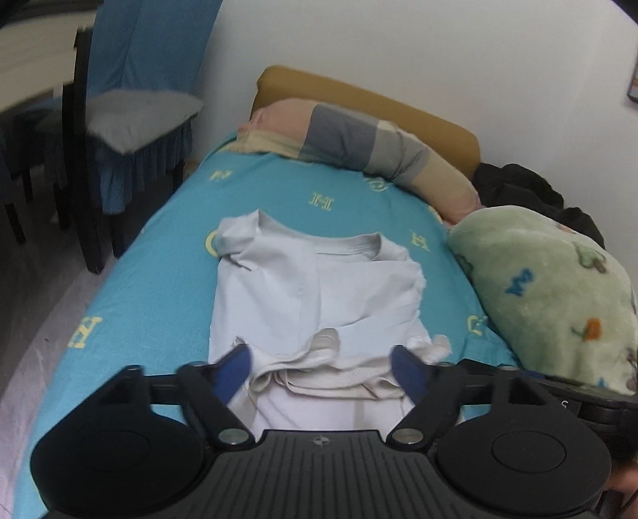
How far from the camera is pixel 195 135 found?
3.481ft

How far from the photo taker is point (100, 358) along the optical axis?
217 millimetres

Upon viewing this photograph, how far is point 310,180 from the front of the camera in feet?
1.915

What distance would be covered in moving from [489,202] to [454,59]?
0.593 m

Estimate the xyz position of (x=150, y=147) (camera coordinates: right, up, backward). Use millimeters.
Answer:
(-498, 382, -696)

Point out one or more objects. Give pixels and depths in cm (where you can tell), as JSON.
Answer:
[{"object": "striped pillow", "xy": [359, 140], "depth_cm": 65.3}, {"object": "blue-covered chair", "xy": [132, 120], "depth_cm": 55.5}, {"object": "tan headboard", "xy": [359, 100], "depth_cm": 85.9}, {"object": "green fleece blanket", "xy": [558, 296], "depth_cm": 34.9}, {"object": "pale grey T-shirt", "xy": [319, 288]}, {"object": "turquoise bed sheet", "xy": [160, 280], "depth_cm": 30.4}]

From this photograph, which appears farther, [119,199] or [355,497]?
[119,199]

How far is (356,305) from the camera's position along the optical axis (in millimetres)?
342

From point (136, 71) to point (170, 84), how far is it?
189mm

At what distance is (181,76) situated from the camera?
716 millimetres

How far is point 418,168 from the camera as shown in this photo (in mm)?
680

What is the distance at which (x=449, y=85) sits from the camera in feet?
2.852

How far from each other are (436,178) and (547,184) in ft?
1.837

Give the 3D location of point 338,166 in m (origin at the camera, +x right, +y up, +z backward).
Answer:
(0.041, 0.268, -0.675)

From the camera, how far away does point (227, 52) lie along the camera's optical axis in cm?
84.2

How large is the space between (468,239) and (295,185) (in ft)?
1.103

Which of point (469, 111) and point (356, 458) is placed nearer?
point (356, 458)

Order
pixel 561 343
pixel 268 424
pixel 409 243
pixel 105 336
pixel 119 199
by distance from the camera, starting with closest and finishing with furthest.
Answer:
1. pixel 268 424
2. pixel 105 336
3. pixel 561 343
4. pixel 409 243
5. pixel 119 199
